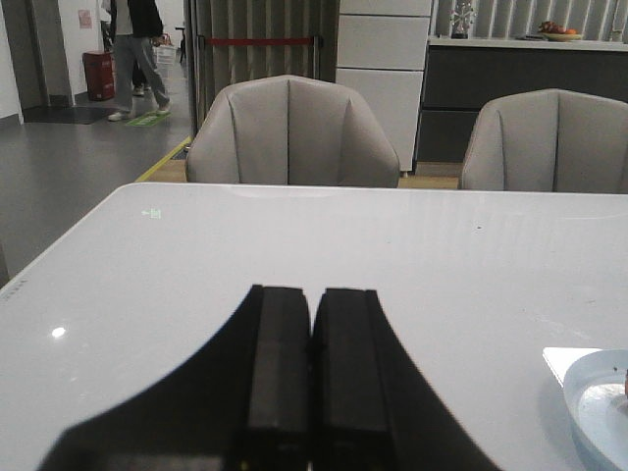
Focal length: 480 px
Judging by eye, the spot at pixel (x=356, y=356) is 8.8 cm from the camera.
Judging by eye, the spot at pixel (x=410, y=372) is 8.6 cm from the camera.
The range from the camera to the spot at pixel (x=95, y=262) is 61.9 cm.
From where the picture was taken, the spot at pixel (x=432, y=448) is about 6.9 cm away.
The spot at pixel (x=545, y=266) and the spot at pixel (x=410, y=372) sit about 63.5 cm from each other.
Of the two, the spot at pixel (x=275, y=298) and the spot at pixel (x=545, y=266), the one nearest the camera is the spot at pixel (x=275, y=298).
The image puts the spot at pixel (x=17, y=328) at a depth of 48.7 cm.
